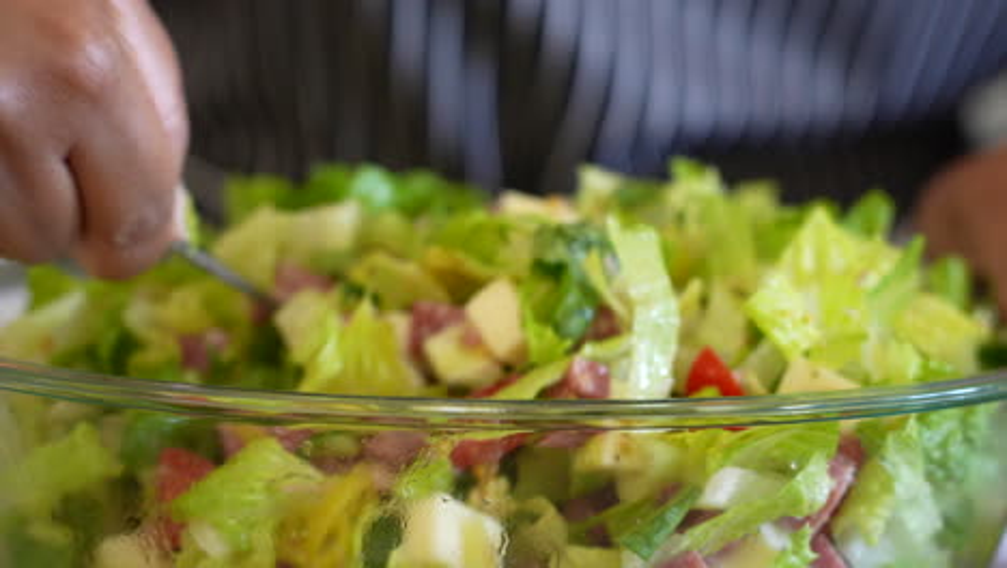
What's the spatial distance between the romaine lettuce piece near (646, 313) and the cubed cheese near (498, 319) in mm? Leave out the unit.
45
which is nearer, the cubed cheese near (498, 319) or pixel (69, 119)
pixel (69, 119)
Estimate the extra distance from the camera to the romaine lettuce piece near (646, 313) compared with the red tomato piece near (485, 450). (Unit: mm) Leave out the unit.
85
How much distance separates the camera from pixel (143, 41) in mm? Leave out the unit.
385
